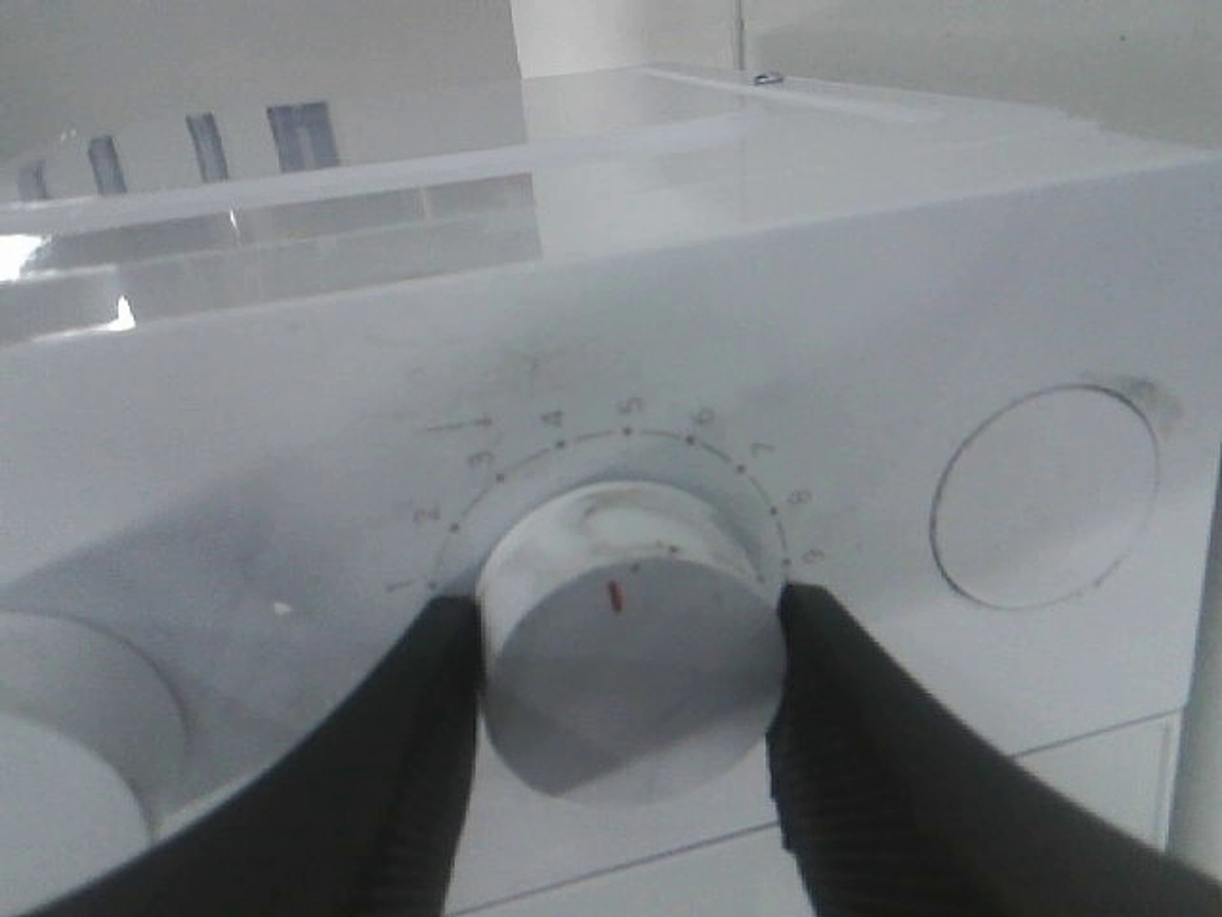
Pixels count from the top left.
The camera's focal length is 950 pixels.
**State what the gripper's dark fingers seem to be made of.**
Black rubber or plastic

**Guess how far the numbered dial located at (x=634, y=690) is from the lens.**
I'd say 107 millimeters.

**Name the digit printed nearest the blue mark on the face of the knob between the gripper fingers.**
The mark on the knob's face is red, not blue, and it points up near the 5.

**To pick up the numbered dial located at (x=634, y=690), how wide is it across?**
Close to 33 millimeters.

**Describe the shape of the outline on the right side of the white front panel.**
The outline is a circle, seen at an angle.

